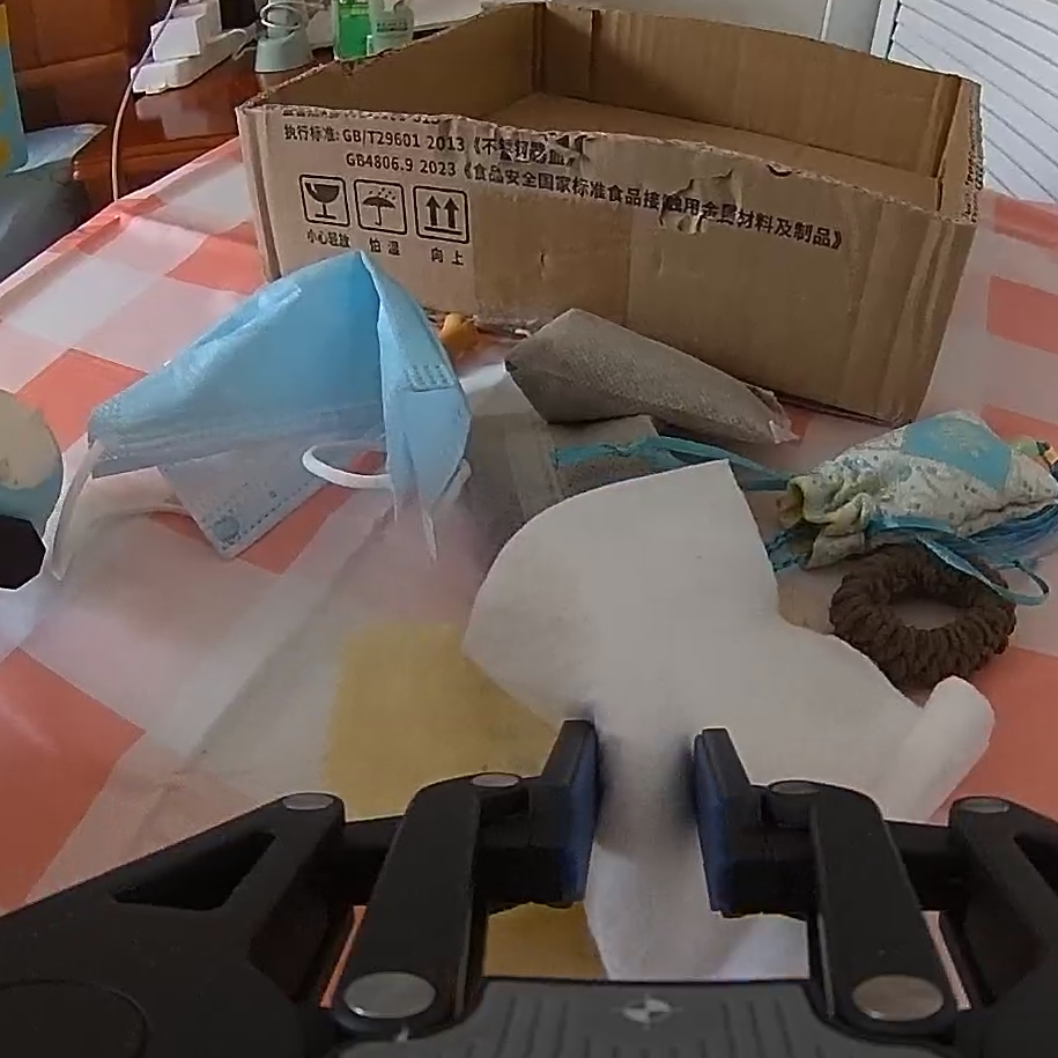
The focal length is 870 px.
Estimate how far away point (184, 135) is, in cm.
57.6
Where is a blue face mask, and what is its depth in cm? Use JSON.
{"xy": [331, 356], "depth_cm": 22.1}
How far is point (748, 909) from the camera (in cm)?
9.9
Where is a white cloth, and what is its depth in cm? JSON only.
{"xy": [627, 612], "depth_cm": 16.1}
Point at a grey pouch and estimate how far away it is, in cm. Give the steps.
Pixel: (582, 367)
Endpoints: (508, 360), (749, 385)
Size in pixels = sqrt((749 - 508)^2 + (385 - 360)^2) = 242 px
True size: about 6.8 cm
Distance from the camera = focal length * true size / size in pixels = 870 * 6.8 / 242 = 24.4 cm
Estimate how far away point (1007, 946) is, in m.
0.072
